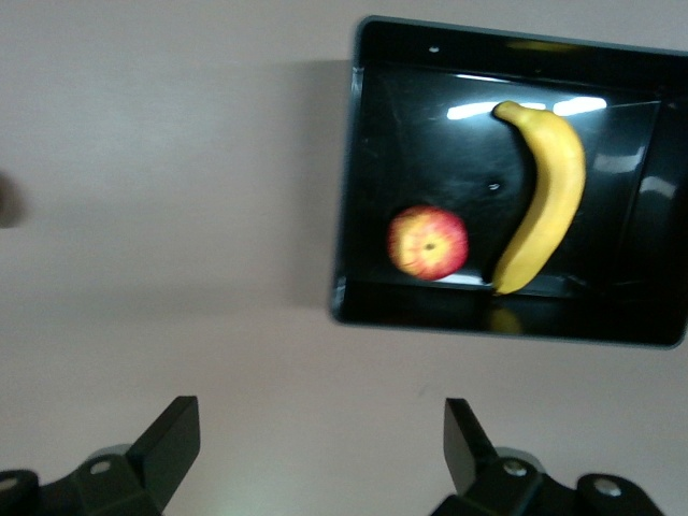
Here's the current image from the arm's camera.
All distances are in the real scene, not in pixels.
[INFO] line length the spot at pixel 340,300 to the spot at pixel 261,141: 175 mm
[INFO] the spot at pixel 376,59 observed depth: 387 mm
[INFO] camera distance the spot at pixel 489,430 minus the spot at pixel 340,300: 119 mm
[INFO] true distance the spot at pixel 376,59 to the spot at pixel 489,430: 437 mm
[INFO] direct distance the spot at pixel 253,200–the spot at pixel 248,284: 91 mm
